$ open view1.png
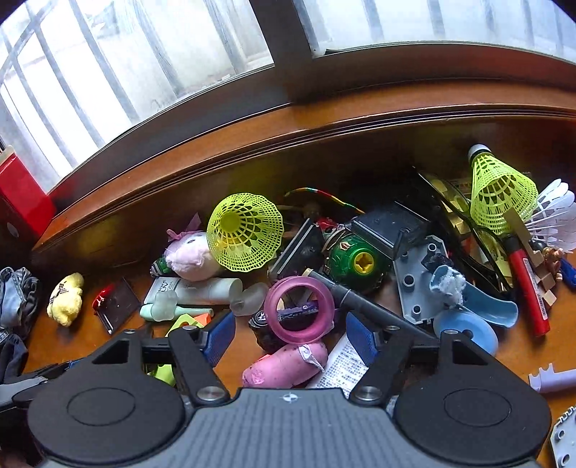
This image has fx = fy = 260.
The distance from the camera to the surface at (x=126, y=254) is 12.8in.
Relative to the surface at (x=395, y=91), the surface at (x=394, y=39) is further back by 3.0in.
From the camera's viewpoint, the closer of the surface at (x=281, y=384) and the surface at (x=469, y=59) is the surface at (x=281, y=384).
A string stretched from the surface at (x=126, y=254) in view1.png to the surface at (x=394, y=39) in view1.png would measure 20.7in.
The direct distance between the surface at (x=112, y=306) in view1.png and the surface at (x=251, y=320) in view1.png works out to 8.6in.
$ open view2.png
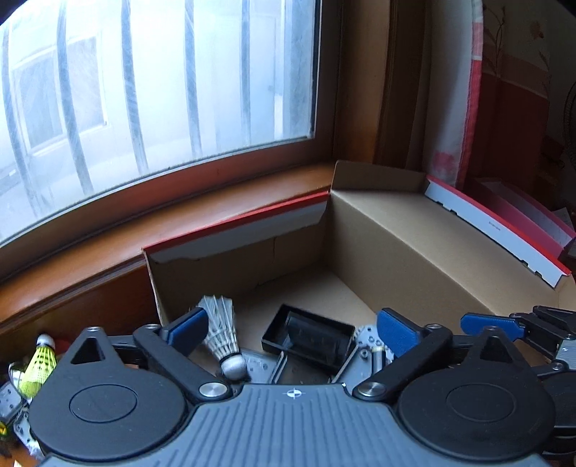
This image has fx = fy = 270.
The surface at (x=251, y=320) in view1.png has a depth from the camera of 7.2in.
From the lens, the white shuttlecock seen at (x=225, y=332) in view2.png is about 10.1in away.
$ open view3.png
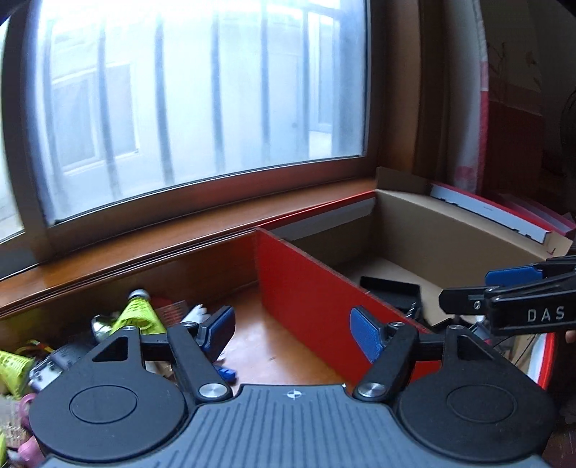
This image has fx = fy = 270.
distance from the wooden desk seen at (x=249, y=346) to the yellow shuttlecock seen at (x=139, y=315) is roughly 5.2in
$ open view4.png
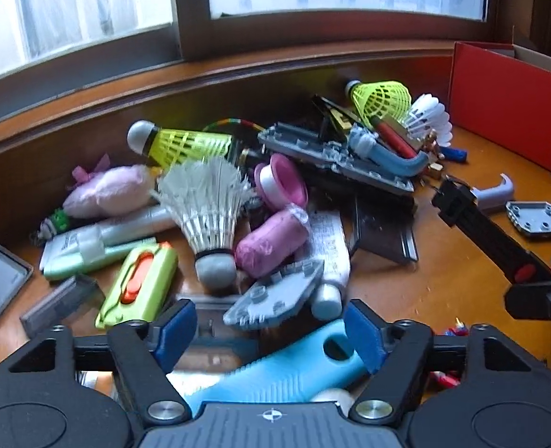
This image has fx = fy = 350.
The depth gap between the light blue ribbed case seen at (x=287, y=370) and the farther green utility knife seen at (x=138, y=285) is 1.8in.
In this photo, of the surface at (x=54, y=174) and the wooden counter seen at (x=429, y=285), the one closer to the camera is the wooden counter seen at (x=429, y=285).
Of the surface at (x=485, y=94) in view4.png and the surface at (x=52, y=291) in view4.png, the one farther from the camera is the surface at (x=485, y=94) in view4.png.
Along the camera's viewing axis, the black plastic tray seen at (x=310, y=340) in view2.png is 11.3in out.
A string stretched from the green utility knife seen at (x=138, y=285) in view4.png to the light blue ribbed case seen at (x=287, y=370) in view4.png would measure 4.3in.
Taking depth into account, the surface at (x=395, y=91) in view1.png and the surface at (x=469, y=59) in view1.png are 5.0in apart.
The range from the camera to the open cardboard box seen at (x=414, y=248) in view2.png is 9.9in.
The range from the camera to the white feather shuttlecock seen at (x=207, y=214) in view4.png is 9.1in.
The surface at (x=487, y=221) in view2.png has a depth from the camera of 14.3in.
